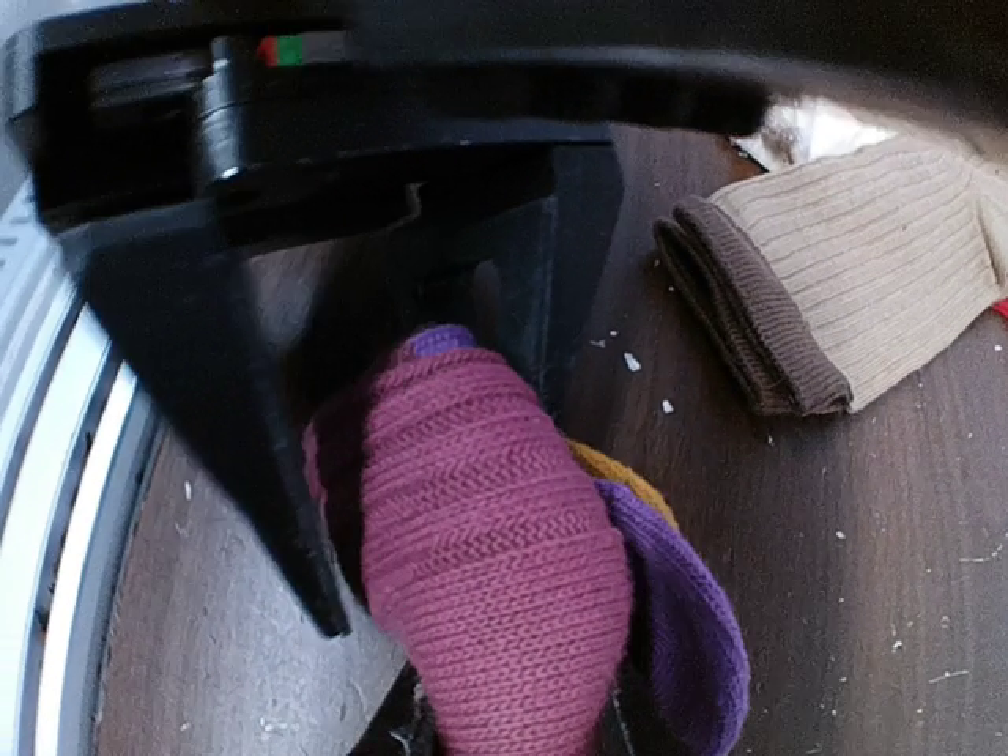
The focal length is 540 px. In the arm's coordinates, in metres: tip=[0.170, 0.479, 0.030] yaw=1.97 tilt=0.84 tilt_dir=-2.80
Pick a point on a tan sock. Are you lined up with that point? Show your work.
Tan sock: pixel (879, 240)
Going straight down, the gripper lands at: (520, 661)
Error right in the image ≈ 0.129 m
Error up in the image ≈ 0.116 m
Image right, in the arm's axes = (cos(yaw), sin(yaw)) = (cos(1.97), sin(1.97)) = (-0.389, 0.921)
Image up, in the arm's axes = (-sin(yaw), cos(yaw)) = (-0.921, -0.389)
Move = error right × image right + error up × image up = 0.129 × (-0.389, 0.921) + 0.116 × (-0.921, -0.389) = (-0.157, 0.074) m
Target = tip + move = (0.170, 0.479) + (-0.157, 0.074) = (0.013, 0.553) m
Distance to move = √((-0.157)² + 0.074²) = 0.174 m
Lined up (within 0.02 m)? 0.174 ≥ 0.02, so no
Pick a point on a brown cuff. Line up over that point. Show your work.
Brown cuff: pixel (744, 306)
Going straight down, the gripper lands at: (520, 661)
Error right in the image ≈ 0.062 m
Error up in the image ≈ 0.081 m
Image right, in the arm's axes = (cos(yaw), sin(yaw)) = (cos(1.97), sin(1.97)) = (-0.389, 0.921)
Image up, in the arm's axes = (-sin(yaw), cos(yaw)) = (-0.921, -0.389)
Move = error right × image right + error up × image up = 0.062 × (-0.389, 0.921) + 0.081 × (-0.921, -0.389) = (-0.099, 0.026) m
Target = tip + move = (0.170, 0.479) + (-0.099, 0.026) = (0.071, 0.505) m
Distance to move = √((-0.099)² + 0.026²) = 0.102 m
Lined up before the move (within 0.02 m)? 0.102 ≥ 0.02, so no
